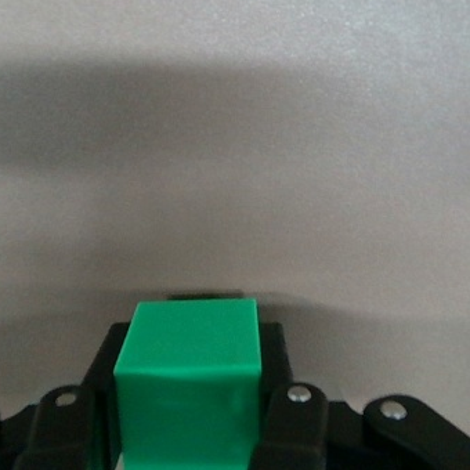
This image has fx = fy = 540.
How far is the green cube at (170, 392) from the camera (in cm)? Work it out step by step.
Physical size ≈ 3.4 cm
Edges: (116, 392), (259, 392)
Apparent size = 259 - 116 = 143 px
Distance = focal length × physical size / apparent size = 540 × 3.4 / 143 = 12.8 cm
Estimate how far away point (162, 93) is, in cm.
15.2
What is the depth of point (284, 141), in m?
0.155
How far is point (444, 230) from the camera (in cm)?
15.9
